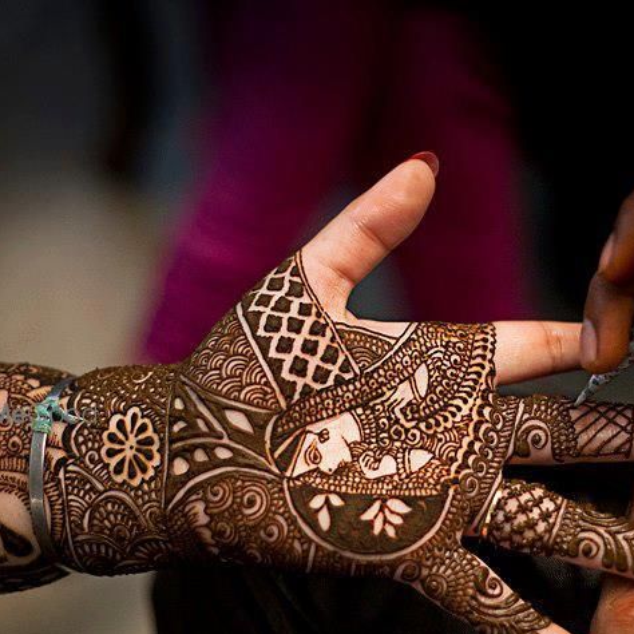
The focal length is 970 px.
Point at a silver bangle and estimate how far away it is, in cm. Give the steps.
Location: (36, 463)
Opposite edges: (40, 551), (54, 385)
Size in pixels = sqrt((54 - 40)**2 + (551 - 385)**2) = 167 px
Actual size ~ 5.1 cm
Depth = focal length * actual size / size in pixels = 970 * 5.1 / 167 = 29.6 cm
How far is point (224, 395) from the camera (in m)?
0.289
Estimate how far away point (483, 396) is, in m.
0.299
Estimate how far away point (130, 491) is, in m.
0.288
